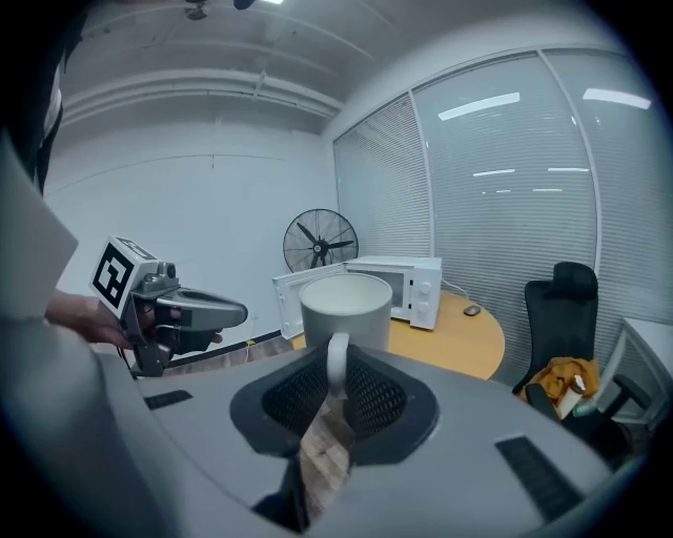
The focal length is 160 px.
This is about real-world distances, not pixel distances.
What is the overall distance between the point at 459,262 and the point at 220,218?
2.104m

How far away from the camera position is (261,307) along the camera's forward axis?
5.447 ft

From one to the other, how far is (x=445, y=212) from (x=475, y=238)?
26.7 cm

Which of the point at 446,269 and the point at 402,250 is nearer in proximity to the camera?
the point at 446,269

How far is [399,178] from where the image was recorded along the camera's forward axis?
3.837 feet

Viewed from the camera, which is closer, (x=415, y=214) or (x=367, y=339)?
(x=367, y=339)

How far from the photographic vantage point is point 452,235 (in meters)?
0.933

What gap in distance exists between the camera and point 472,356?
0.383 metres

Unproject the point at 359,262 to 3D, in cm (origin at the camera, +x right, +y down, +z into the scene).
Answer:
(10.4, -2.9, 76.0)

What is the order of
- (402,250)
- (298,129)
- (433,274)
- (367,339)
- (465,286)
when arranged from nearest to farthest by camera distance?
(367,339) → (433,274) → (465,286) → (402,250) → (298,129)

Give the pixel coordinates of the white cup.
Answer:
[344,306]

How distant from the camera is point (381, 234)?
1.424 metres

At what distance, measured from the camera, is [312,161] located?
183.3 cm

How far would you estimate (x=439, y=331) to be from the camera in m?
0.554

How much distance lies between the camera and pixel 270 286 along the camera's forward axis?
1.706 meters

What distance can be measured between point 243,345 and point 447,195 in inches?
93.59

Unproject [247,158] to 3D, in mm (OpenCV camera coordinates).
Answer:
(-998, -1224, 1418)

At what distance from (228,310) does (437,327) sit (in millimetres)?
721
